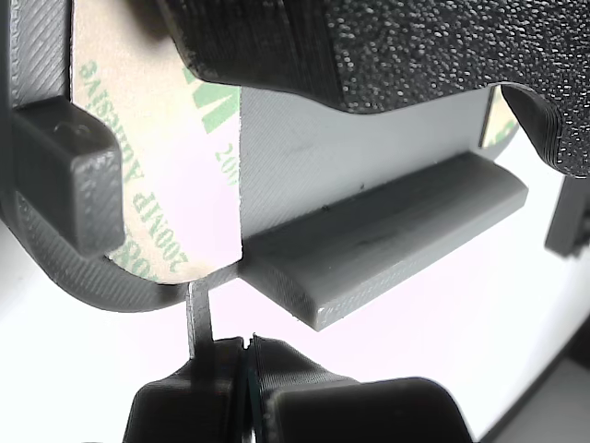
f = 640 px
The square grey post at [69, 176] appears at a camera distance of 6.2 cm.
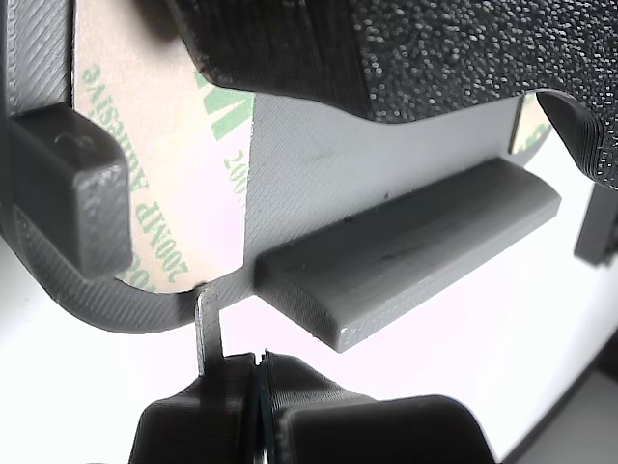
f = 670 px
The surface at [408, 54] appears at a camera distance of 6.3 cm.
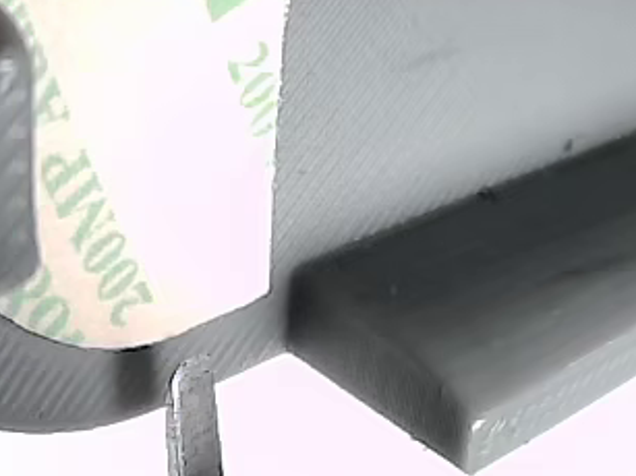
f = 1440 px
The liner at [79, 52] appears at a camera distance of 9.1 cm.
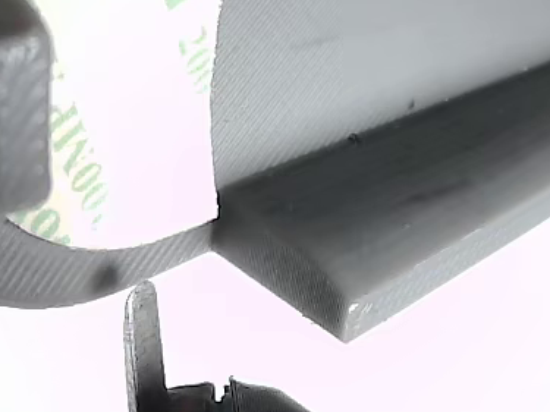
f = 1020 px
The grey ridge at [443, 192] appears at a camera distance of 12.5 cm.
